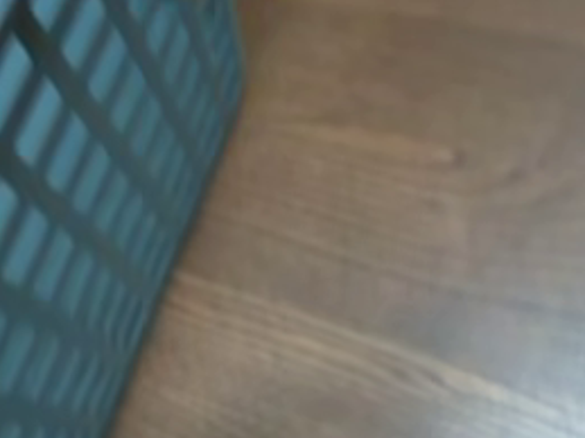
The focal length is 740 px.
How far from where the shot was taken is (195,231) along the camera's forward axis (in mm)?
450

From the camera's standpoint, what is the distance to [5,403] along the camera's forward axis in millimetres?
266

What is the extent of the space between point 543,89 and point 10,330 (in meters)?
0.336

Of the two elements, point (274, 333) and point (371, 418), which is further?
point (274, 333)

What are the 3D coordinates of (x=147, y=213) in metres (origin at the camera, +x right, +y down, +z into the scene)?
(-0.068, -0.002, 0.345)

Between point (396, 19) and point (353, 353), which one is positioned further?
point (396, 19)

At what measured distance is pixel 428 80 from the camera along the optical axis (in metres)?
0.462

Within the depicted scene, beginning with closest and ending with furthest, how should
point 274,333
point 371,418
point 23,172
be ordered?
point 23,172 → point 371,418 → point 274,333

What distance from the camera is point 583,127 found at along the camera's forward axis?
43.4 centimetres

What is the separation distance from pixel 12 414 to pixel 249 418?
0.158 m

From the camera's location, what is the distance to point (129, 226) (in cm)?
33.2

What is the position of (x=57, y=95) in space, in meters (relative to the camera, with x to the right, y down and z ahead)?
(-0.078, -0.041, 0.247)

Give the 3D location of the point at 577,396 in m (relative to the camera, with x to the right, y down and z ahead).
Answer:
(0.149, 0.093, 0.379)

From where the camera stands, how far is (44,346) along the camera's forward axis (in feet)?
0.930

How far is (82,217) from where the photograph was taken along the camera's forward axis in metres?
0.284

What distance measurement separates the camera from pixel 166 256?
1.284ft

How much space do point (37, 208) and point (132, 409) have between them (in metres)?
0.199

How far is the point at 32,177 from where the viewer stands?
9.60 inches

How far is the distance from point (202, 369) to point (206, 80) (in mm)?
161

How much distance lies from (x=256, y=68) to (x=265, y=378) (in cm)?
20.2

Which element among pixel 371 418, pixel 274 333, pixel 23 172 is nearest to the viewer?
pixel 23 172

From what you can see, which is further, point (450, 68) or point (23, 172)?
point (450, 68)

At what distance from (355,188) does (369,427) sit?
0.141 m
